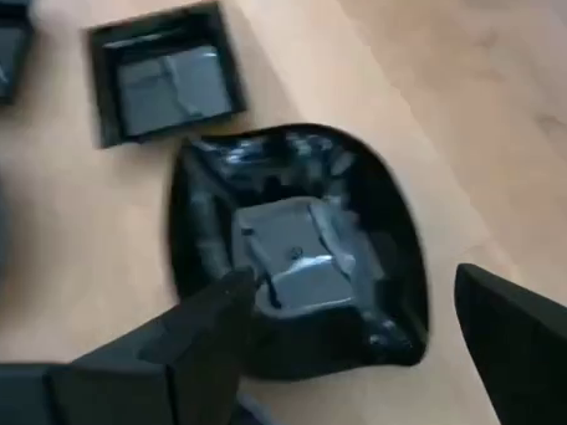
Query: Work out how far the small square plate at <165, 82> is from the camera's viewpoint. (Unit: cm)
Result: Its depth is about 19.2 cm.
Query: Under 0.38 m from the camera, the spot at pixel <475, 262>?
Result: Yes
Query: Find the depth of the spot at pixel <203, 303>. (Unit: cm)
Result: Looks like 8.4 cm.
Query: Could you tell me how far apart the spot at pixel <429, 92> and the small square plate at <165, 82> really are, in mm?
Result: It's about 123 mm.
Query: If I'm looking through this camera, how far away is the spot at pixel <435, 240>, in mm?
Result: I'd estimate 162 mm.
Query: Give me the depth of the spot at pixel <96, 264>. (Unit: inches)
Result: About 6.8 in.
